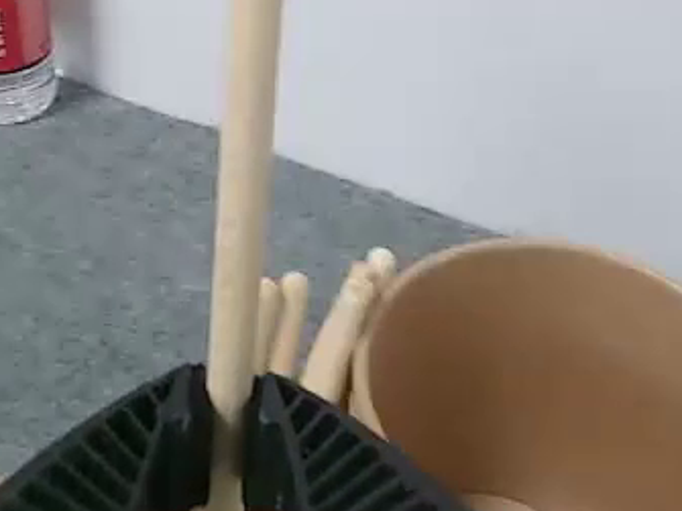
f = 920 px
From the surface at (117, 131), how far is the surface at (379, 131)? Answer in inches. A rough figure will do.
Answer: Around 6 in, point to point.
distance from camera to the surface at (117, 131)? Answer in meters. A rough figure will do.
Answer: Its depth is about 0.51 m.
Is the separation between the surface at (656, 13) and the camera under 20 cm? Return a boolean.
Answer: false
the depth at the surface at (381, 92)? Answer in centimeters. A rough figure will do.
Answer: The surface at (381, 92) sits about 47 cm away.
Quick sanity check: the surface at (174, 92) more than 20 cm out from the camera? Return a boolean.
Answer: true
